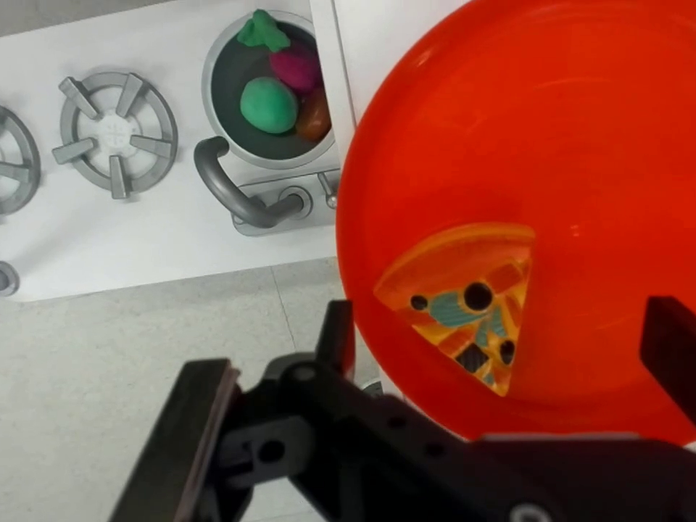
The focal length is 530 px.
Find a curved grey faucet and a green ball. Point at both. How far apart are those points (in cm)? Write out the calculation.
Curved grey faucet: pixel (262, 216), depth ≈ 46.8 cm
Green ball: pixel (268, 98), depth ≈ 59.6 cm
Difference in the image plane ≈ 14.5 cm
Depth difference = 59.6 − 46.8 = 12.8 cm
Distance = √(difference in the image plane² + depth difference²) = √(14.5² + 12.8²) = 19.3 cm
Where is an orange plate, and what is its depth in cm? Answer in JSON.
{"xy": [628, 124], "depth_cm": 19.8}
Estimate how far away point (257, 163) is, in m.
0.60
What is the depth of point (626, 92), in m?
0.20
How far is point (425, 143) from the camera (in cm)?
20.6
